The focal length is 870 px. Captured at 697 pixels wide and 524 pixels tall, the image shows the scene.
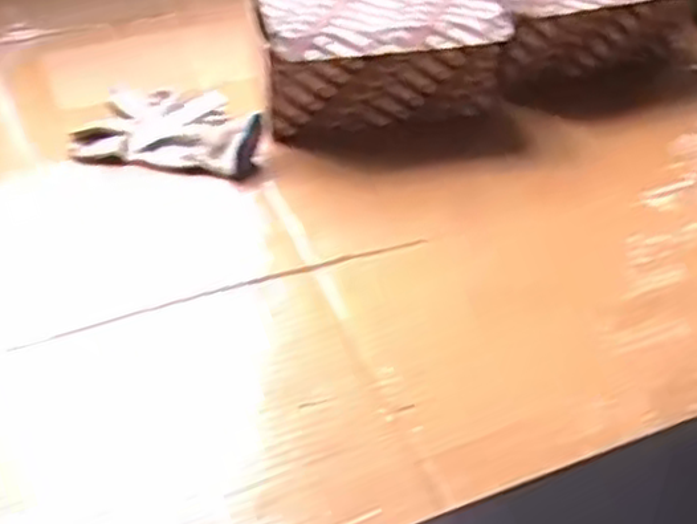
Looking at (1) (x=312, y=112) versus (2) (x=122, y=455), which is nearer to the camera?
(2) (x=122, y=455)

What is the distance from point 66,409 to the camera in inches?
25.76

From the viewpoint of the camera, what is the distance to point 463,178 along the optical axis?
853 millimetres

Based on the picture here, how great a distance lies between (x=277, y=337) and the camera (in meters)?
0.690

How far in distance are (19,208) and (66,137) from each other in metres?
0.095

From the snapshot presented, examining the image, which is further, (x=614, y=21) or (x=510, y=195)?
(x=614, y=21)

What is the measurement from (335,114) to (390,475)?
391mm

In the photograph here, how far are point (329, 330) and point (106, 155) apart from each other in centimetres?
29.5

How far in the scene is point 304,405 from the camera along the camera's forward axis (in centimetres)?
64.5

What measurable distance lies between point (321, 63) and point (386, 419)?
0.346m

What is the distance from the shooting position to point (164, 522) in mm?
577

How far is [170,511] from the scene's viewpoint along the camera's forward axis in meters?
0.583

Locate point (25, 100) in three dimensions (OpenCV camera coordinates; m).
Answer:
(-0.322, -0.162, 0.882)

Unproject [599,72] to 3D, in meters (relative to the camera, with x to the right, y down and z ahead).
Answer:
(0.288, -0.217, 0.989)

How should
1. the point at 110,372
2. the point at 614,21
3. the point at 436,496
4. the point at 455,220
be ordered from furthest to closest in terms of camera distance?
the point at 614,21, the point at 455,220, the point at 110,372, the point at 436,496

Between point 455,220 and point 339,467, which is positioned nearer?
point 339,467

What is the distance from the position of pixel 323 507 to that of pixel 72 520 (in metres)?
0.163

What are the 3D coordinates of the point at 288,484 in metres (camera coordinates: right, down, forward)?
(-0.041, 0.151, 0.600)

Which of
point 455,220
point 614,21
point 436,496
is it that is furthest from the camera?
point 614,21

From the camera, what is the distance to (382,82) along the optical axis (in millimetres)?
843

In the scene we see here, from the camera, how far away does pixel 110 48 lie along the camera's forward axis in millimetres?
958

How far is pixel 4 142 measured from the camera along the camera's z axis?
2.739ft

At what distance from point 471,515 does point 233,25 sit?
24.30 inches
